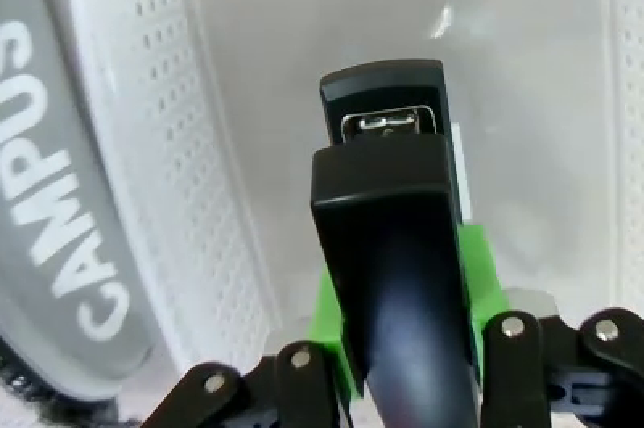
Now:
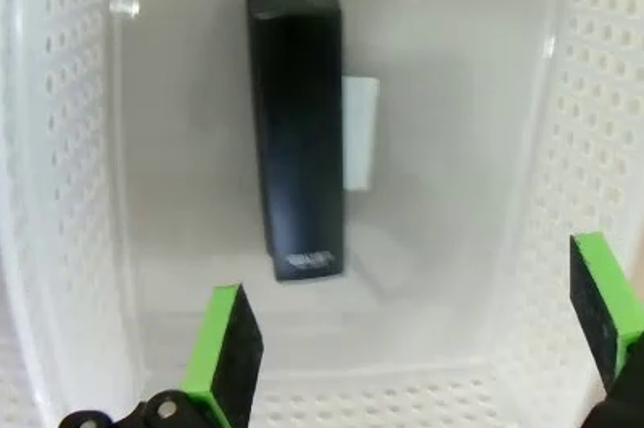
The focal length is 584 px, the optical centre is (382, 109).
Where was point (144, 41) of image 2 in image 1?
[248, 139]
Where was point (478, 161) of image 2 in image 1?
[566, 175]
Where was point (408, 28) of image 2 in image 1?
[475, 74]
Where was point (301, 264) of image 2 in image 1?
hidden
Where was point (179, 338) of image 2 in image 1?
hidden
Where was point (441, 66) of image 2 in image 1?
[514, 101]
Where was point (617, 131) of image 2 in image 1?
out of view
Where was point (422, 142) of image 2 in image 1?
[511, 170]
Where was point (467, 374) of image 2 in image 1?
hidden
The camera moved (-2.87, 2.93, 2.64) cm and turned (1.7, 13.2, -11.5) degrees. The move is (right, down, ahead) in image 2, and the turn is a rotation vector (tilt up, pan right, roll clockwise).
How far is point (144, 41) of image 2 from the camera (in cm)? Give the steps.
In image 1: (248, 139)
Lens distortion: too large to triangulate
Depth by eye: about 21.4 cm
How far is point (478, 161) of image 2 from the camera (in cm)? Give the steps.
In image 1: (566, 175)
Lens distortion: too large to triangulate
Depth by eye: about 27.4 cm
